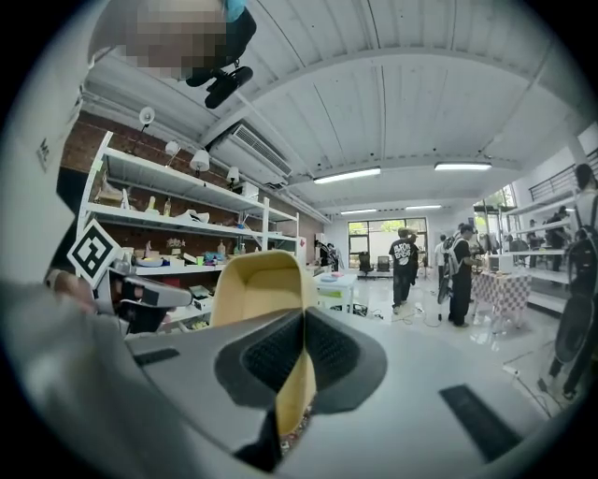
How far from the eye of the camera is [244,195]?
1.83 meters

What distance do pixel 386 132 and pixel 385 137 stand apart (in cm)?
12.2

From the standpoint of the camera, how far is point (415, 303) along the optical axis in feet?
7.92

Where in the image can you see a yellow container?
[252,285]

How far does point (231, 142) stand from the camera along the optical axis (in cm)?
154.9

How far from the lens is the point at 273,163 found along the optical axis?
7.089 feet

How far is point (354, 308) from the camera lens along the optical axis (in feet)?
8.01

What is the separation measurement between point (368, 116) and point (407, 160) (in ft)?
4.22

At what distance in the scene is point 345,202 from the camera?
14.606ft

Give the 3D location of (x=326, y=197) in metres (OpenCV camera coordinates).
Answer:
(0.744, -1.288, 4.468)

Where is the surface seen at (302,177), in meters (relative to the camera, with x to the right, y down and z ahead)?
(-0.033, -1.346, 3.014)

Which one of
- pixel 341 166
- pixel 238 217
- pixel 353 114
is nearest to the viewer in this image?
pixel 353 114

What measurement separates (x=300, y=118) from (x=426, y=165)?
2.33 m

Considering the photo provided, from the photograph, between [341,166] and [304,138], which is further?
[341,166]

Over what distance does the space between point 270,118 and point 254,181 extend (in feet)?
4.42

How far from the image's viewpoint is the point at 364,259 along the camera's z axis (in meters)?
5.36

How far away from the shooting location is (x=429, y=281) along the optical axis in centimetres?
383.5
